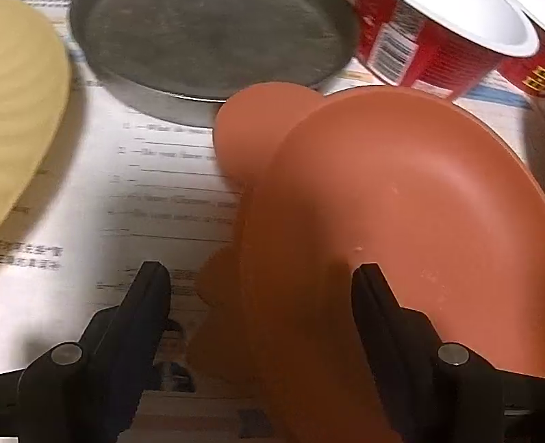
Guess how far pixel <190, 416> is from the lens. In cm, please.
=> Around 11 cm.
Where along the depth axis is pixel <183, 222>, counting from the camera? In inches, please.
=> 6 in, roughly.
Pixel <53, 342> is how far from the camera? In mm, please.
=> Roughly 115 mm from the viewpoint.
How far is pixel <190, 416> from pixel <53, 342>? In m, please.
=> About 0.05 m apart.
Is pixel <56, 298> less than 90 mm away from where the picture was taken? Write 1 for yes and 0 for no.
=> 0
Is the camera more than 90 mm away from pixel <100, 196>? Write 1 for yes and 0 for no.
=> 1
